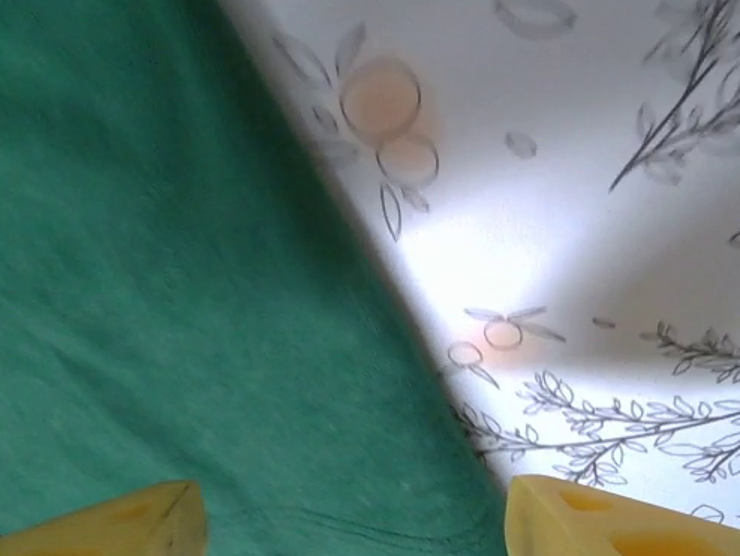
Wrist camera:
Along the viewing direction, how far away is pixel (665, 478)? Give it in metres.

about 0.114 metres

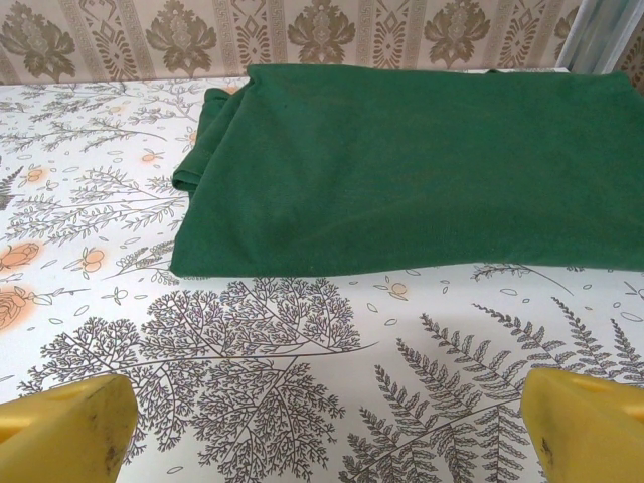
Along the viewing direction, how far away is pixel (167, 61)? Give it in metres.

about 0.407 metres

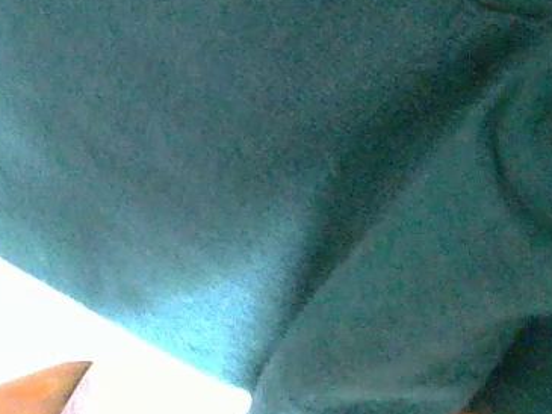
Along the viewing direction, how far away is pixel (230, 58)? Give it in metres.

about 0.071 metres

